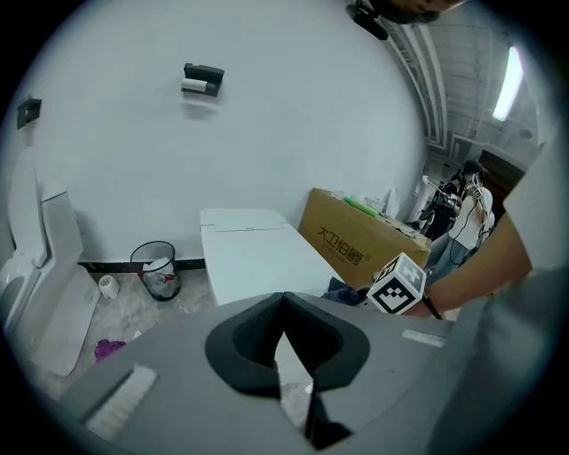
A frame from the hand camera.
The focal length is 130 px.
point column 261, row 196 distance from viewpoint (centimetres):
80.1
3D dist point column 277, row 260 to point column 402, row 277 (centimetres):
32.3
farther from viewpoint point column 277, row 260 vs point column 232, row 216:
point column 232, row 216
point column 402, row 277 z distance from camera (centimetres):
15.2
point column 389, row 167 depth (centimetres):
138.2
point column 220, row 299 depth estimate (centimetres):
24.7
